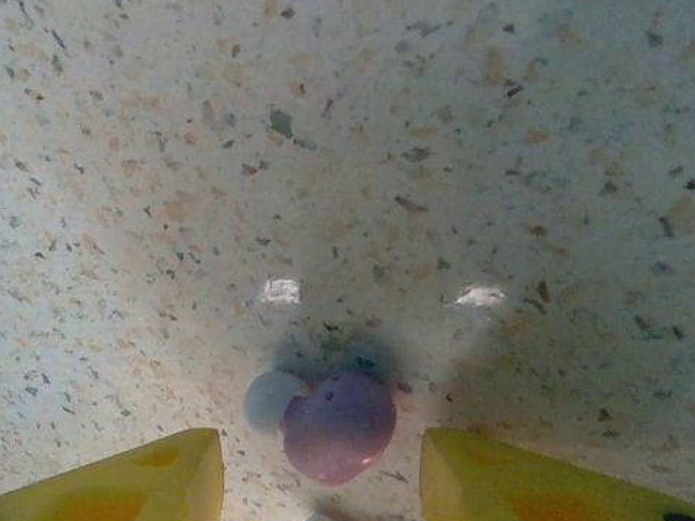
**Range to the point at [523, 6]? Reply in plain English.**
The image puts the point at [523, 6] at a depth of 61 mm.

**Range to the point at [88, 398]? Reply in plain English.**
The image puts the point at [88, 398] at a depth of 134 mm.

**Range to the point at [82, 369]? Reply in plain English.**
The image puts the point at [82, 369] at a depth of 129 mm.

